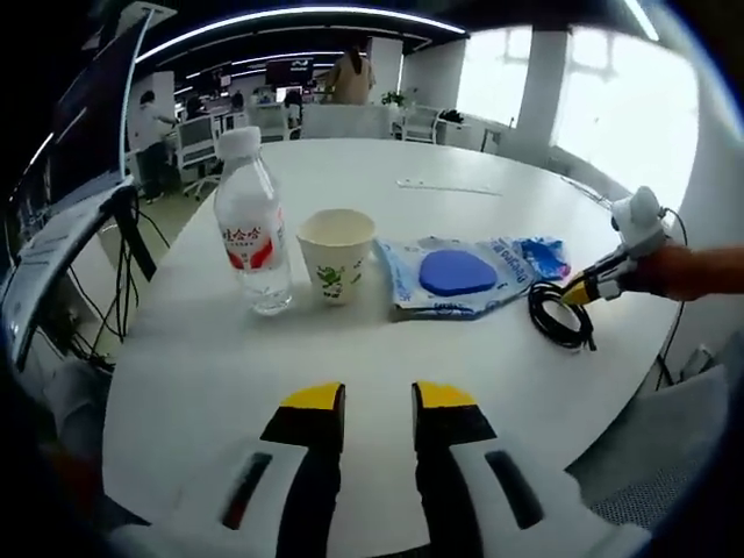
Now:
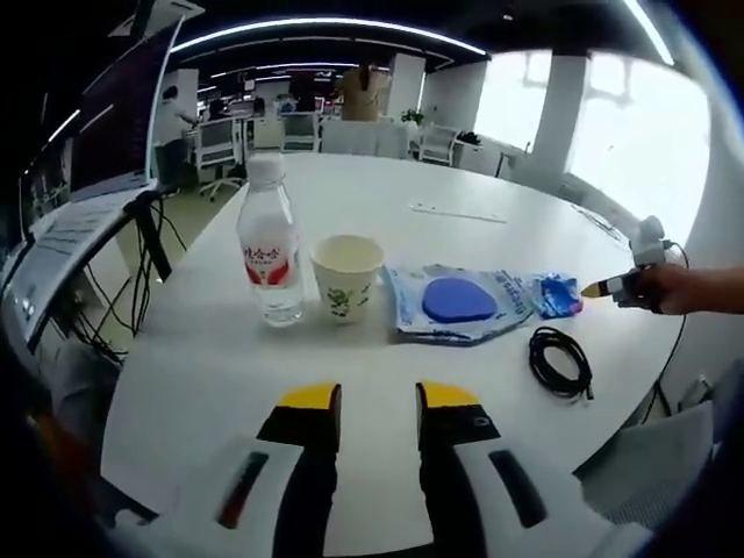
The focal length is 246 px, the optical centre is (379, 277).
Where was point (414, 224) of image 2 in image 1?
[403, 200]
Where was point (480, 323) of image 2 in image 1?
[482, 294]
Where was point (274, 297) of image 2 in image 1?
[260, 281]
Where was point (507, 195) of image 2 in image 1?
[495, 169]
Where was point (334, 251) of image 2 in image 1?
[321, 226]
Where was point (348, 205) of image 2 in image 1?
[333, 186]
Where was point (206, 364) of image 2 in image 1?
[196, 362]
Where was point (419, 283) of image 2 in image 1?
[414, 257]
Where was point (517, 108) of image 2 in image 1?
[499, 85]
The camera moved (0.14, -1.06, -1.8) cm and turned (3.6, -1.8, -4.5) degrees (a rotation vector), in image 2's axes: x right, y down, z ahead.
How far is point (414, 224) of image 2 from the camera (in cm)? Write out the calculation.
Match in image 1: (403, 200)
Lens distortion: small
With the camera's turn undone = (403, 200) rotated by (-3.6, 1.8, 4.5) degrees = (416, 219)
Disparity in y = 219 - 224 = -5 px, too small to triangulate
Depth ≈ 50.2 cm
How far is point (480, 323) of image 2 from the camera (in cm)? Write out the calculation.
Match in image 1: (482, 294)
Lens distortion: too large to triangulate
Depth ≈ 29.5 cm
